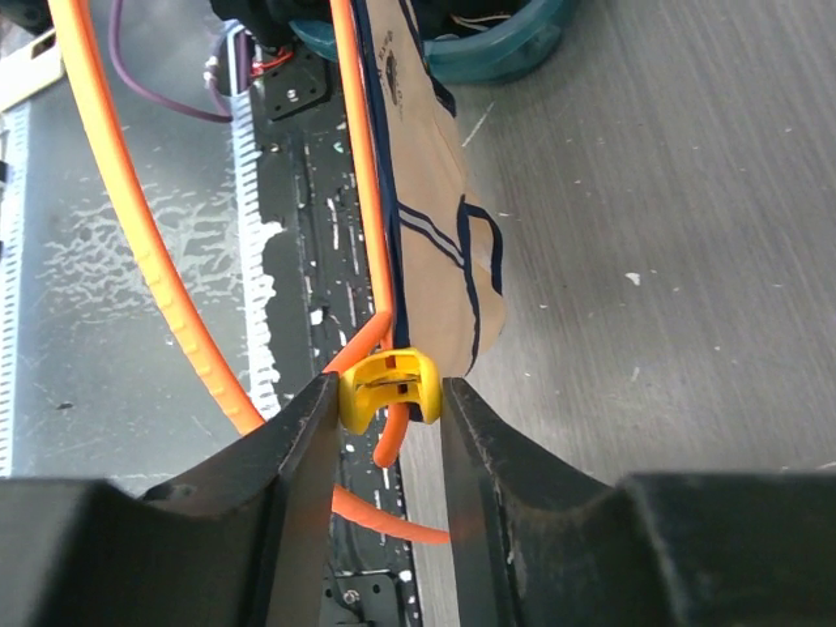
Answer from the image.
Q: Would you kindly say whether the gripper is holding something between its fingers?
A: Yes, it is holding a small yellow object.
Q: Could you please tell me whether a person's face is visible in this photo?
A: No, none is visible.
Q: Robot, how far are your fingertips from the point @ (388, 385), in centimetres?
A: Approximately 0.5 cm.
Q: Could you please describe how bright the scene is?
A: Fairly bright and evenly lit.
